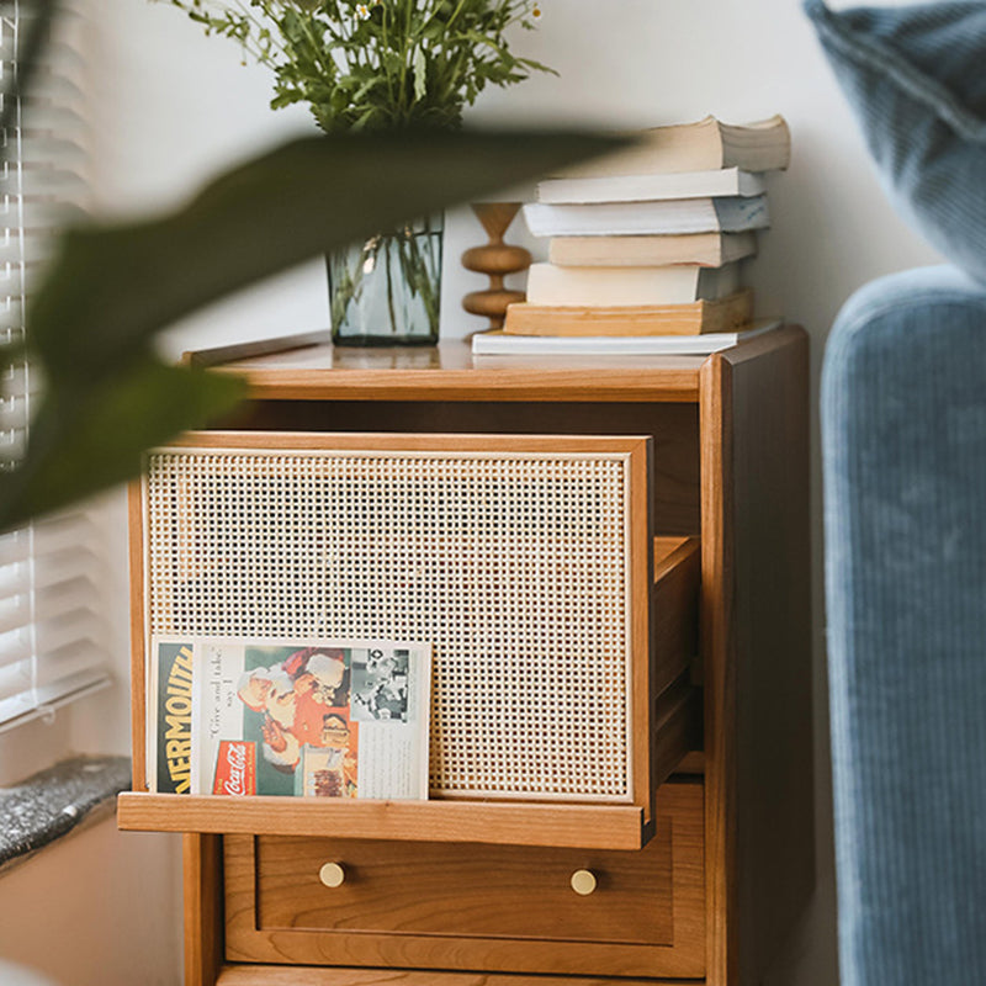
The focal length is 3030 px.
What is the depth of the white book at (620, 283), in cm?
281.3
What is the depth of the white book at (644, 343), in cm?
277.4
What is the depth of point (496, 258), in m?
3.063
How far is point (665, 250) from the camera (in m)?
2.791
